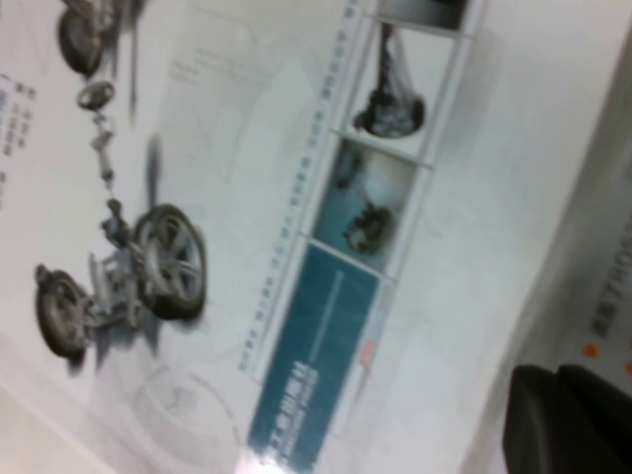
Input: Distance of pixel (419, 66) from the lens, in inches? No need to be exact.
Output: 6 inches
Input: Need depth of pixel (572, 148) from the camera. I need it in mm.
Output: 132 millimeters
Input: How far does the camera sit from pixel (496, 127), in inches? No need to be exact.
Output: 6 inches
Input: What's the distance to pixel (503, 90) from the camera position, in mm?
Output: 139 millimeters
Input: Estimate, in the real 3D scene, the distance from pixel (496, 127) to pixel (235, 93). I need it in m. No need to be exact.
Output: 0.08 meters
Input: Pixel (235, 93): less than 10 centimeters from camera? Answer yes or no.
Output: no
